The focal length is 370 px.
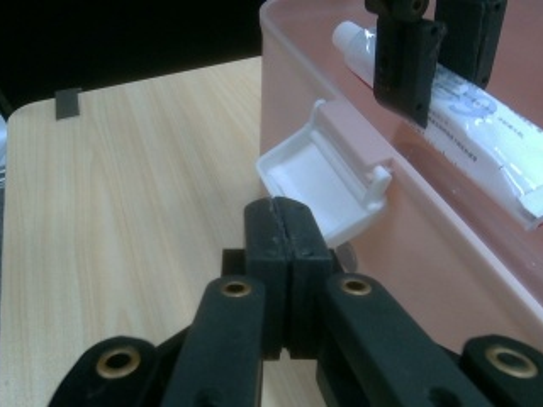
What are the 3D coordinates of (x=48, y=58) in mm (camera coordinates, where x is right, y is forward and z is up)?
(-568, 890, 370)

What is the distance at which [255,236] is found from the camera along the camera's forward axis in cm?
8.4

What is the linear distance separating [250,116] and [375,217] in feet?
0.755

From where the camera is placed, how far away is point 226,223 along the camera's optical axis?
0.251m

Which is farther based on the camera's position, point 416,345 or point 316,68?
point 316,68

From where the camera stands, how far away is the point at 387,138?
12.12 inches

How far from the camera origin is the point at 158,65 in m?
0.983

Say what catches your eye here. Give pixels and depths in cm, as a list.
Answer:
- box wall [423,221]: 10.6 cm
- white latch [326,182]: 13.0 cm
- tube [474,119]: 13.8 cm

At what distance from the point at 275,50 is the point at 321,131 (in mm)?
56

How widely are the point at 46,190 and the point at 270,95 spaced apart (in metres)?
0.185

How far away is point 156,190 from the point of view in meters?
0.266

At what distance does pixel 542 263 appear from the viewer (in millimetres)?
244

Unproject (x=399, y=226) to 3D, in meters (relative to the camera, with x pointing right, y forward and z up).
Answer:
(0.039, 0.118, -0.007)

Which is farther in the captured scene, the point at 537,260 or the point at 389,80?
the point at 537,260

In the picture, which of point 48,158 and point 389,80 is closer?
point 389,80

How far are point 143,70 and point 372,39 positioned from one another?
3.117 feet

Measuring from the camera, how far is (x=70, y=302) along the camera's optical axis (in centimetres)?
20.6

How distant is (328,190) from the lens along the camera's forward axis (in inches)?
5.05
